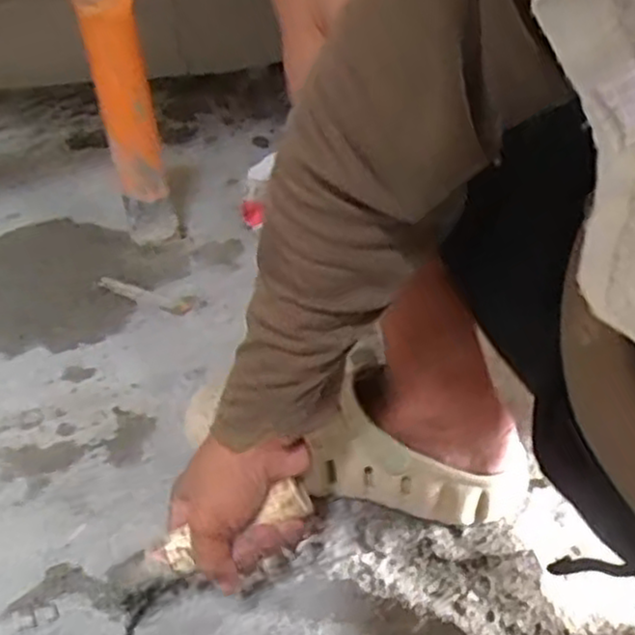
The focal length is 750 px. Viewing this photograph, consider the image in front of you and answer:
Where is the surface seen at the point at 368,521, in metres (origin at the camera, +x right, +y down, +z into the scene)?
(0.042, 0.172, 0.612)

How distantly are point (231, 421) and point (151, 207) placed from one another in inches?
19.95

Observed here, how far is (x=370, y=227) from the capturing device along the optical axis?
388mm

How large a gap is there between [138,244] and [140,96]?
0.172 meters

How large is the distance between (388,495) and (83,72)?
98.0 centimetres

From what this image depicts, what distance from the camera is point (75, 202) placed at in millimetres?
1044

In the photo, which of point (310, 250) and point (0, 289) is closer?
point (310, 250)

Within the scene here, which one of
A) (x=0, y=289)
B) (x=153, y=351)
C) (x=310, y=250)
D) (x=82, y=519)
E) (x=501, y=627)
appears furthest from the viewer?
(x=0, y=289)

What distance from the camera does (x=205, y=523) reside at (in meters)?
0.456

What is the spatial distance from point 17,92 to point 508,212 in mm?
1042

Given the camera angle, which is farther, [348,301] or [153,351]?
[153,351]

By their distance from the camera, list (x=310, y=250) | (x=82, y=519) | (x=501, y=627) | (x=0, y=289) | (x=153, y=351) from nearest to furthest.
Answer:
(x=310, y=250), (x=501, y=627), (x=82, y=519), (x=153, y=351), (x=0, y=289)

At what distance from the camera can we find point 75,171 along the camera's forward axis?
110.4 cm

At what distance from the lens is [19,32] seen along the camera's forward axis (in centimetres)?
109.6

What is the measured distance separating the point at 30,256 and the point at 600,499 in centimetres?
77.7

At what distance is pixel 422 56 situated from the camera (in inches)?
11.99

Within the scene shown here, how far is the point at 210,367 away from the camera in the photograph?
78.0 cm

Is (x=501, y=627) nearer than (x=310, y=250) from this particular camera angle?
No

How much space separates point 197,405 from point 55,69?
83.7 centimetres

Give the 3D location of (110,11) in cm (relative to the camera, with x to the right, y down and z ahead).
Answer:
(-20.7, -30.1, 77.6)

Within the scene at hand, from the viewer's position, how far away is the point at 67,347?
811 mm

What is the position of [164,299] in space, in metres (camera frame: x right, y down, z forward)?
(-0.178, -0.018, 0.871)

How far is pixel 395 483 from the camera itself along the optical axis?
598 millimetres
